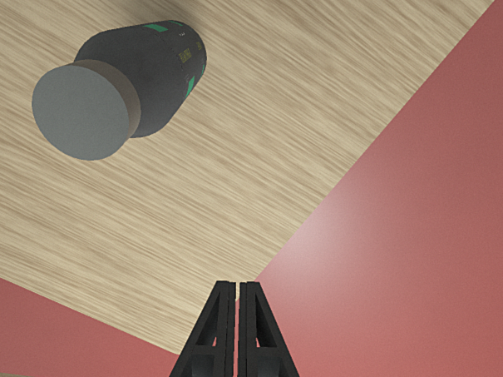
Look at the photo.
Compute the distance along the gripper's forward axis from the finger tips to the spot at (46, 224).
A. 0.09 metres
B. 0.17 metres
B.
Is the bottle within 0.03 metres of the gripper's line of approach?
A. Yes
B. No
B.
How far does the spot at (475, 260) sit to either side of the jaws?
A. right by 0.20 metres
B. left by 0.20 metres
A.
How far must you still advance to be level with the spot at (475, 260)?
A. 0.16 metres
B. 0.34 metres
A.
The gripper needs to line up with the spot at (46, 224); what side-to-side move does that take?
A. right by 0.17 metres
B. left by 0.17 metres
B.
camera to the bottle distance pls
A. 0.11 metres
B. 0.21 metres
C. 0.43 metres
A.
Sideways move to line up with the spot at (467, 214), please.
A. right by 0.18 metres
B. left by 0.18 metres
A.
